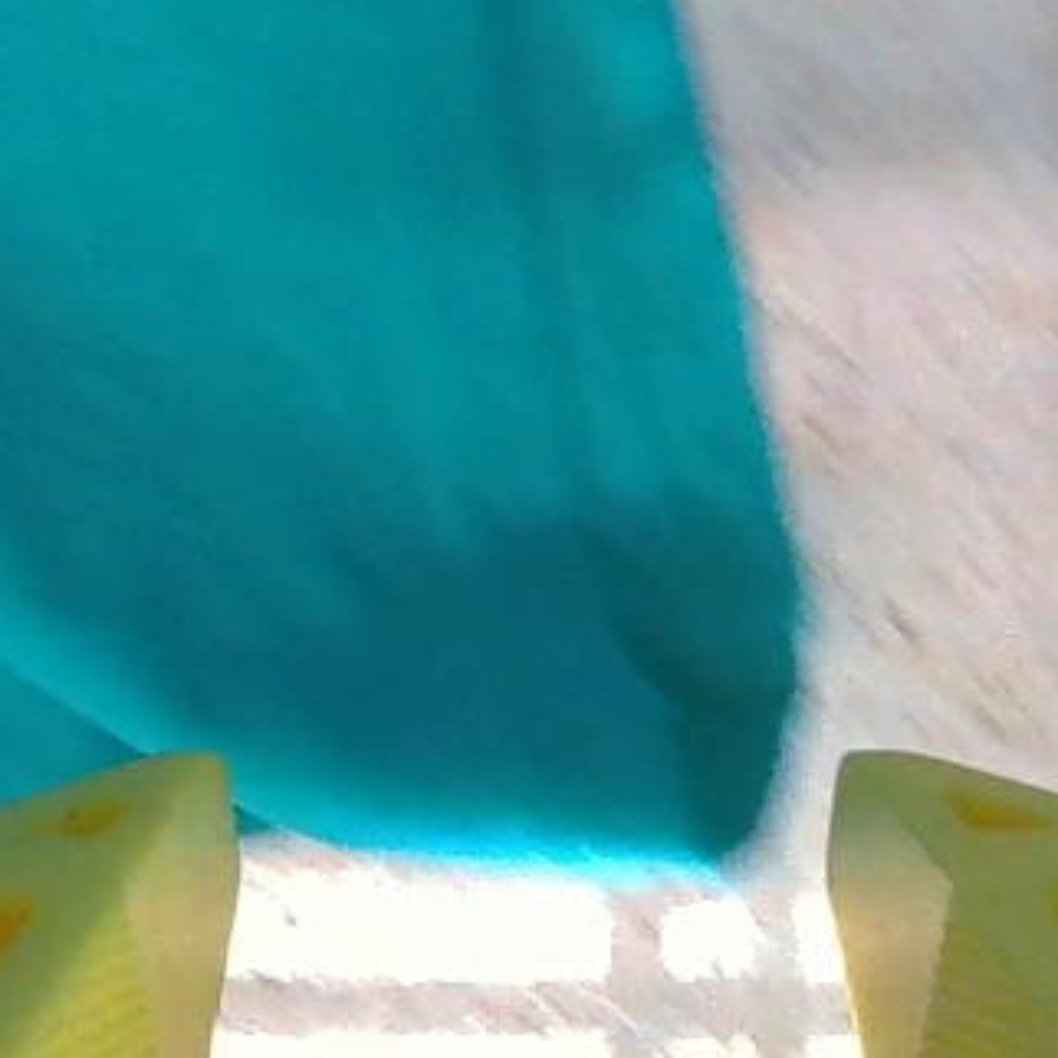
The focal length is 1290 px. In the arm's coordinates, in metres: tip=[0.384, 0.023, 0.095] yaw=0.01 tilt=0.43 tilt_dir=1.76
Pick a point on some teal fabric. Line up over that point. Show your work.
Teal fabric: at (93, 267)
Going straight down, the gripper lands at: (573, 575)
Gap right in the picture ≈ -0.065 m
Gap up in the picture ≈ 0.041 m
Picture right, in the arm's axes = (cos(yaw), sin(yaw)) = (cos(0.01), sin(0.01)) = (1.000, 0.010)
Picture up, in the arm's axes = (-sin(yaw), cos(yaw)) = (-0.010, 1.000)
Move = gap right · picture right + gap up · picture up = -0.065 · (1.000, 0.010) + 0.041 · (-0.010, 1.000) = (-0.065, 0.040) m
Target = tip + move = (0.384, 0.023) + (-0.065, 0.040) = (0.319, 0.063) m
Length of the move = √((-0.065)² + 0.040²) = 0.076 m
Lined up before the move (within 0.02 m)? 0.076 ≥ 0.02, so no
